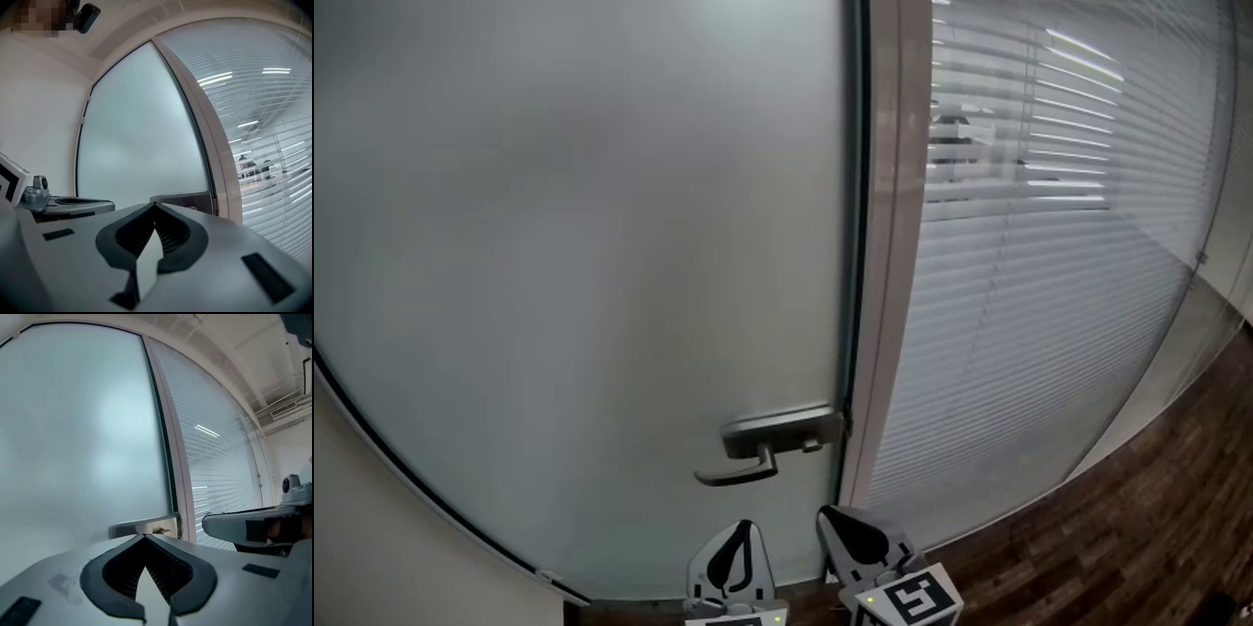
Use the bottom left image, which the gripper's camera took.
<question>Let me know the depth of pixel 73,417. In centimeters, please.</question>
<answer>22.2</answer>
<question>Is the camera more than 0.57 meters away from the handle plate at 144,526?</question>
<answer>No</answer>
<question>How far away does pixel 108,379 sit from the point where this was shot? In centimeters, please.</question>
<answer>30.8</answer>
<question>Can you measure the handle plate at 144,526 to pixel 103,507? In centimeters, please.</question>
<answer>10.3</answer>
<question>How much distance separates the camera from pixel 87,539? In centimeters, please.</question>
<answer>17.7</answer>
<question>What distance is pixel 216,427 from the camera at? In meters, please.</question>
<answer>0.588</answer>
